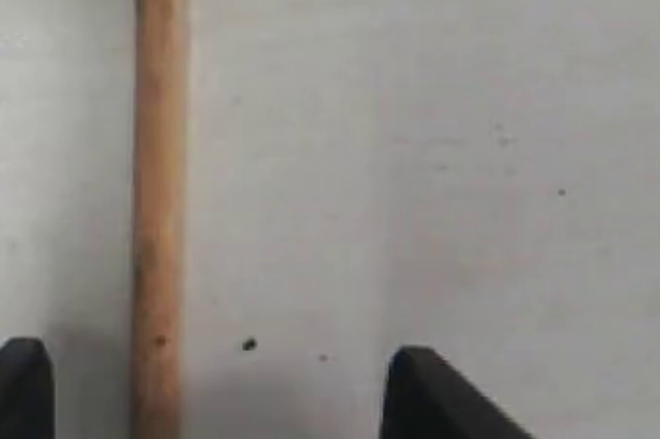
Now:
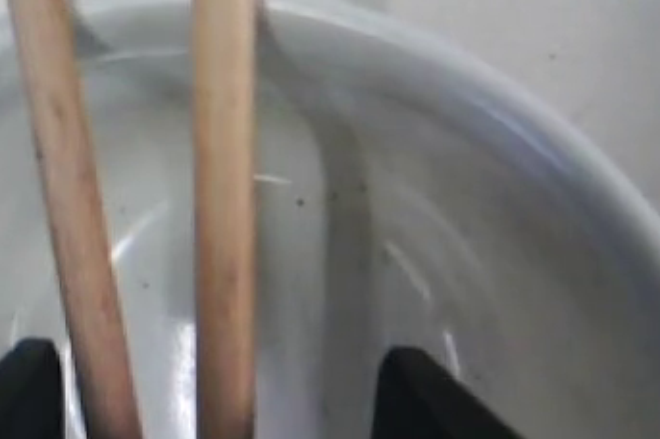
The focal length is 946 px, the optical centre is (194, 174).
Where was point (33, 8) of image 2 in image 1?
moved
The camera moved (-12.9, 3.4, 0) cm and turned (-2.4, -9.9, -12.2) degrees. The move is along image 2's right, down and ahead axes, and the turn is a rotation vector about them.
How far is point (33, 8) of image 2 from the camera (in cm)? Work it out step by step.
In image 1: it moved, so can't triangulate
Depth by eye ≈ 11.1 cm
